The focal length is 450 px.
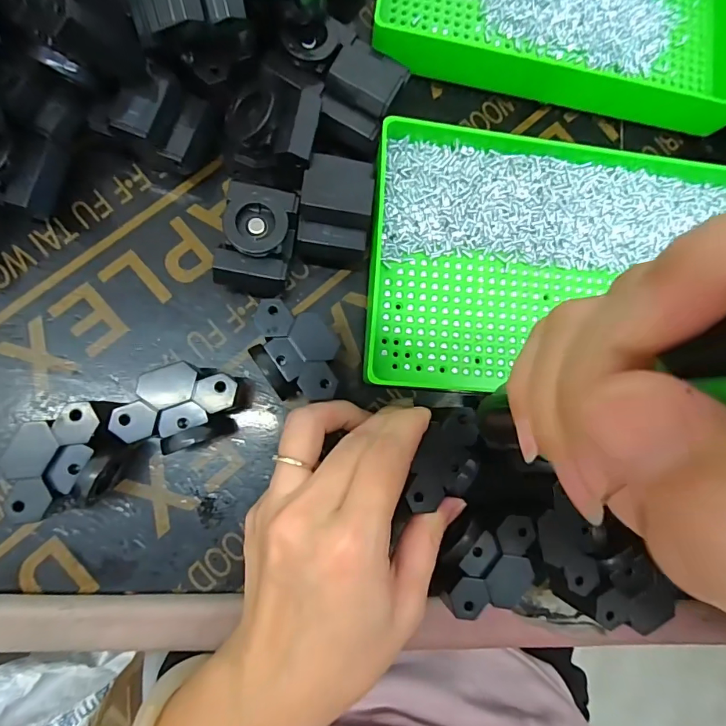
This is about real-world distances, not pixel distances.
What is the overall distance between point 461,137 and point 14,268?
0.262 m

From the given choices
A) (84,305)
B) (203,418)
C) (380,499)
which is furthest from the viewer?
(84,305)

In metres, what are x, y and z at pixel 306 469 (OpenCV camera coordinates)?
(-0.026, 0.049, 0.206)

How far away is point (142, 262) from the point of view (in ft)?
0.845

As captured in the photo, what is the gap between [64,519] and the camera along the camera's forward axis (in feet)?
0.779

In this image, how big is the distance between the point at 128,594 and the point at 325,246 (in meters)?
0.213

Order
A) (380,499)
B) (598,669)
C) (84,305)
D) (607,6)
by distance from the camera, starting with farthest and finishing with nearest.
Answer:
(598,669), (607,6), (84,305), (380,499)

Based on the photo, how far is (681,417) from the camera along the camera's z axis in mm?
75

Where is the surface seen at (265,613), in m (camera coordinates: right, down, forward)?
(-0.040, 0.103, 0.186)

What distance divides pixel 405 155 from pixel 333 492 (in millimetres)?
192

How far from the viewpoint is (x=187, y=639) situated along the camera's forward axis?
9.19 inches

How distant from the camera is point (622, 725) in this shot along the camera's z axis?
0.986 m

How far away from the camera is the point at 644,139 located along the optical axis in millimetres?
316

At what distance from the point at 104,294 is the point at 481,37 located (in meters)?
0.283

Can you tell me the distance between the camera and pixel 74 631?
0.749 feet

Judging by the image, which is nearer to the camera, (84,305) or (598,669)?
(84,305)

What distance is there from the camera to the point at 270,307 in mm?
224

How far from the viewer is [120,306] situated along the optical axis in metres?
0.255

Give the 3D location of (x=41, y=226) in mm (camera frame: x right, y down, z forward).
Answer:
(-179, -76, 251)

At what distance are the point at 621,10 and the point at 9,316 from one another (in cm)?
41.8

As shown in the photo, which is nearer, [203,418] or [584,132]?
[203,418]

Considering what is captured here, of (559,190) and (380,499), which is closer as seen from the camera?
(380,499)

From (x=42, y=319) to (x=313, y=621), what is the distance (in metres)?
0.212
